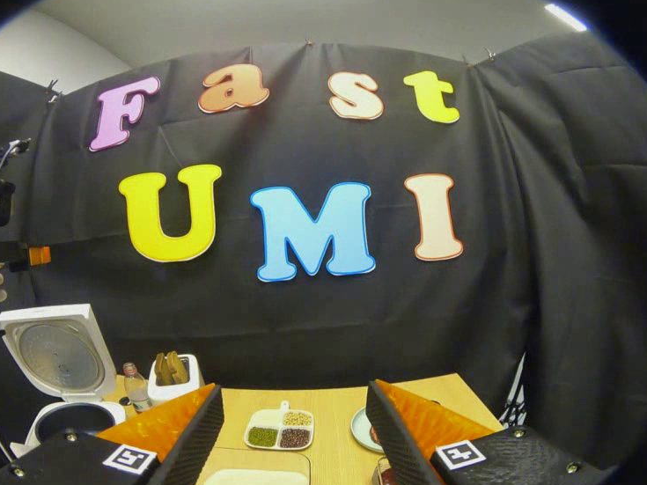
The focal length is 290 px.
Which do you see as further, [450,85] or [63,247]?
[450,85]

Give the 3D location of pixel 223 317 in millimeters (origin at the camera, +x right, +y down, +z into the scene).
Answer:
(-297, 251, 785)

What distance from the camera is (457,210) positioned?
88.4cm

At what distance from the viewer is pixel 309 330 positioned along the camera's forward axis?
81.2 centimetres

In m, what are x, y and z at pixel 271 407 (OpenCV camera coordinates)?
(-0.125, 0.483, 0.614)

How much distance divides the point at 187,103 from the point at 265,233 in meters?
0.604

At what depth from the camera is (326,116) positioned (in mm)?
859

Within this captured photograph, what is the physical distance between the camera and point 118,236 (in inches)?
29.33

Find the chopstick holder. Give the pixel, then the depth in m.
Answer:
[171,378], 0.481 m

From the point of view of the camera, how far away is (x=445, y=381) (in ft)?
2.297

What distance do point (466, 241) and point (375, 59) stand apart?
88.0cm

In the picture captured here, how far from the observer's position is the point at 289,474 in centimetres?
36.6

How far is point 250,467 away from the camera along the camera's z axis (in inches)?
14.93

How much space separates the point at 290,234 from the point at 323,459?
2.193 ft

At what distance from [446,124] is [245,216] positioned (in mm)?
822

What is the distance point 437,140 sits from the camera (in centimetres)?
90.4

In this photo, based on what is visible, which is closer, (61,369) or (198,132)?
(61,369)
